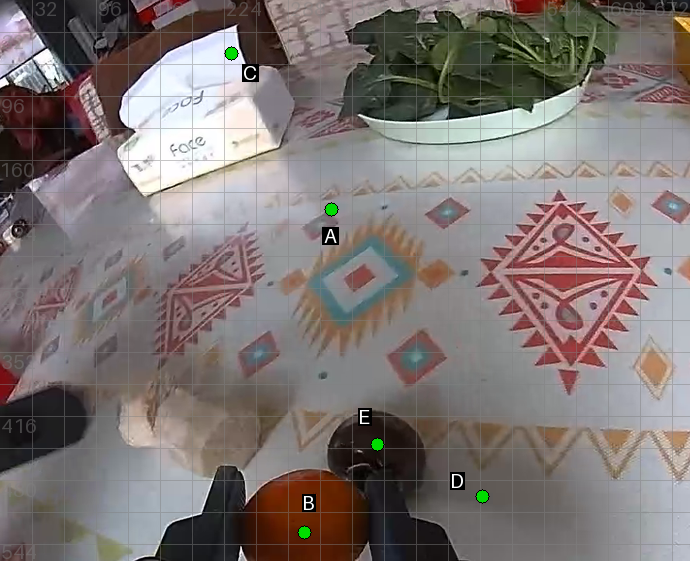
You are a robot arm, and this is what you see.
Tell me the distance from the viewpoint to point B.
9.4 cm from the camera.
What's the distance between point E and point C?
33.2 cm
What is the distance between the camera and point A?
27.0 cm, roughly.
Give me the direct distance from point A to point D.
Around 18.4 cm, point to point.
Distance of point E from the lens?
12.9 cm from the camera.
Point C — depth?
Its depth is about 34.6 cm.
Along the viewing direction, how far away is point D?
Approximately 12.4 cm.
